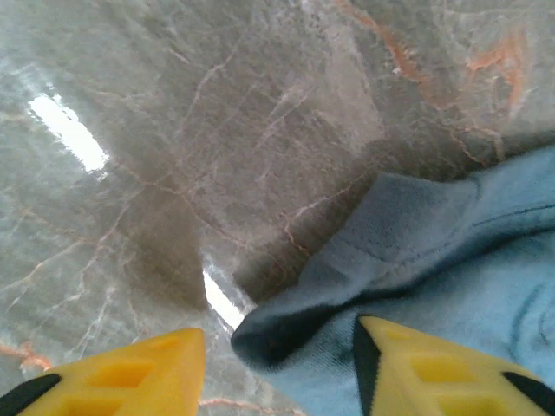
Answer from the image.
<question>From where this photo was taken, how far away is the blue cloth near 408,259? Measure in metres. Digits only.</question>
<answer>0.083</answer>
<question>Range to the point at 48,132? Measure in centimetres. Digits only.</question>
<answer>7.1</answer>
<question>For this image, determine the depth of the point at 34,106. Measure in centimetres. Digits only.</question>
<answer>6.8</answer>
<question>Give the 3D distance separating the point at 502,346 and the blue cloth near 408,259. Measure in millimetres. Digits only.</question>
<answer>56</answer>
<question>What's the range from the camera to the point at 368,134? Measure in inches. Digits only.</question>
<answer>3.1</answer>
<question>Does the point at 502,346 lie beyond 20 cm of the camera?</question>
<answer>No</answer>
